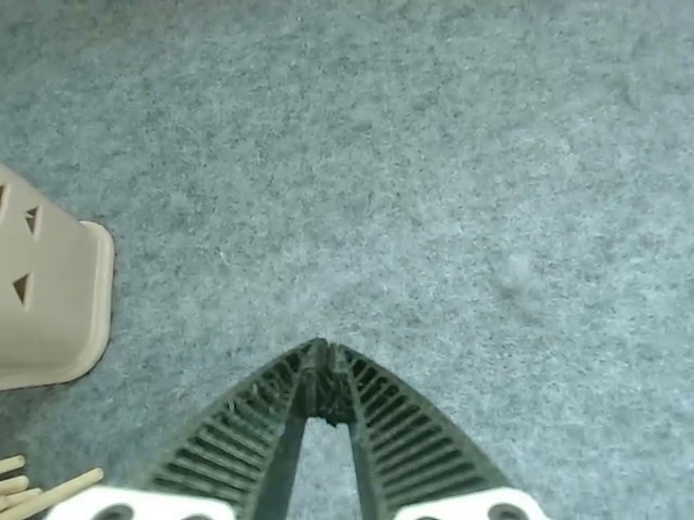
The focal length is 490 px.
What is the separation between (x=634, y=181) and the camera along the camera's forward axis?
204mm

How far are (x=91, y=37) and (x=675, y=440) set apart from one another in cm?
33.6

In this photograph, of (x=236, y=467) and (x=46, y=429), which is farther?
(x=46, y=429)

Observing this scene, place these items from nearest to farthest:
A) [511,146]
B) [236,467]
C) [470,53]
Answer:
[236,467]
[511,146]
[470,53]

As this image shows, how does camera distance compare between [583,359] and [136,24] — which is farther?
[136,24]

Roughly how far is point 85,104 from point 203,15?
8.0cm

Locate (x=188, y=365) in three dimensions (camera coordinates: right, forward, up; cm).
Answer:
(-6.8, 19.6, -4.2)

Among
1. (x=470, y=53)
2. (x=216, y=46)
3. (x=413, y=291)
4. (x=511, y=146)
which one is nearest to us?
(x=413, y=291)

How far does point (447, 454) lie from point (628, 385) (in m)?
0.120

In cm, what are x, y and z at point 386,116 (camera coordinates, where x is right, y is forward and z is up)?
(1.3, 23.1, 6.8)

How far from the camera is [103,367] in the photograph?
200mm

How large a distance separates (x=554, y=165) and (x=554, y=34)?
2.93 inches

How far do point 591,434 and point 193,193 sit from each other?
19.0cm

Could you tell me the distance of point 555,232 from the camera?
0.654 ft

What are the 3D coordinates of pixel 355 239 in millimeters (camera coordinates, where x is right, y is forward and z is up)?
(-2, 208, 9)

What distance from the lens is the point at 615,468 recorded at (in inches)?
6.48

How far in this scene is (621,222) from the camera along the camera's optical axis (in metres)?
0.198

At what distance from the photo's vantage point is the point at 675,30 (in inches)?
9.09

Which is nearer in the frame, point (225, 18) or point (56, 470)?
point (56, 470)

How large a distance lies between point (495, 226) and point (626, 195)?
2.16 inches

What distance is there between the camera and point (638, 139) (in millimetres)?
211

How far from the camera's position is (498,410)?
6.92 inches

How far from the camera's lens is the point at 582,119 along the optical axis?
218mm
